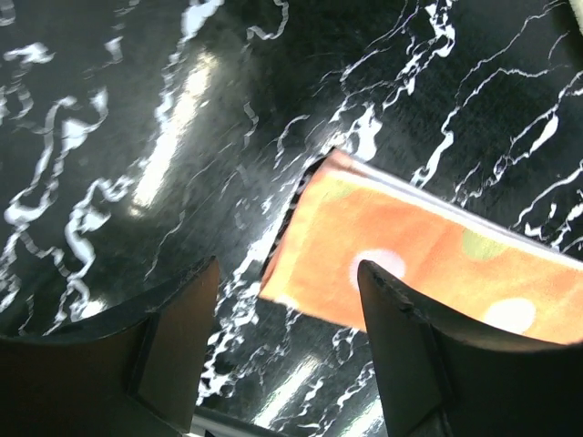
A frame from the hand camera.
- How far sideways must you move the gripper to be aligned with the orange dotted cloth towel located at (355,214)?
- Right: 1.8 inches.
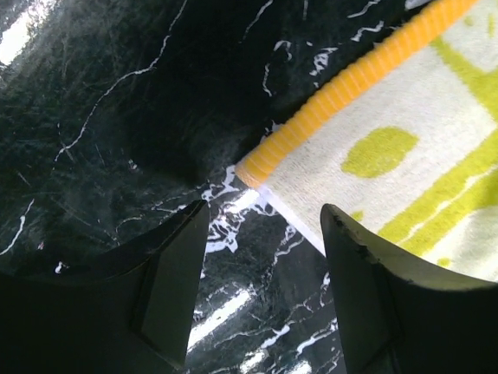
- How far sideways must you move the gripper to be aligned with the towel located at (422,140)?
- Right: 3.2 inches.
